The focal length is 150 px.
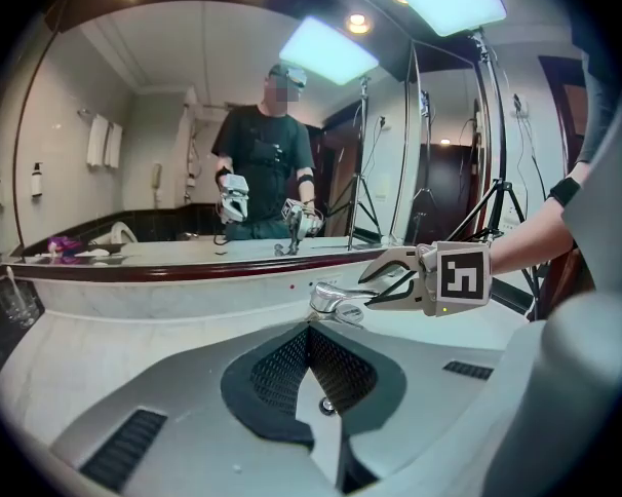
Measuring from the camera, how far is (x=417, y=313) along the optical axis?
1.296 ft

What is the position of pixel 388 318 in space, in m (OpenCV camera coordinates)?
(0.209, 0.191, 0.374)

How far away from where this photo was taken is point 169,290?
239 millimetres

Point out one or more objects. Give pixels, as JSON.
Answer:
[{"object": "drain", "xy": [327, 404]}]

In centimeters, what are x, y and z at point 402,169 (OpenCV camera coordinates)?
(57.1, -48.1, 81.0)

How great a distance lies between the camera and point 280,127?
2.309 feet

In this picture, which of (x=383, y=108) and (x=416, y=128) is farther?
(x=383, y=108)

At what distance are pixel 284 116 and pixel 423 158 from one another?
828 mm

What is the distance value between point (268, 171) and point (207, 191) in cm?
150.1

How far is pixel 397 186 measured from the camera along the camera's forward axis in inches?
33.85

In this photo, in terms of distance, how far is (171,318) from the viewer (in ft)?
0.83

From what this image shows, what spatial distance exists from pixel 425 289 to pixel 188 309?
43.8cm

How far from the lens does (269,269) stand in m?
0.33

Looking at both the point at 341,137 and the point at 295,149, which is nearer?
the point at 295,149

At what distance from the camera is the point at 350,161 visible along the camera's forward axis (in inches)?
60.23

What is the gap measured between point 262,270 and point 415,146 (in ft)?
3.50

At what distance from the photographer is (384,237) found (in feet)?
2.88

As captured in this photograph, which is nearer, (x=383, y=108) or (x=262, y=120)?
(x=262, y=120)
